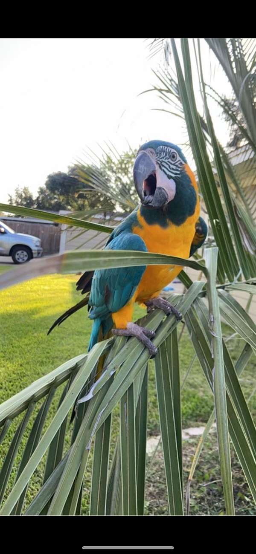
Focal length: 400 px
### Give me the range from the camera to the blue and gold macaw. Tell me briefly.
I'd estimate 63.3cm.

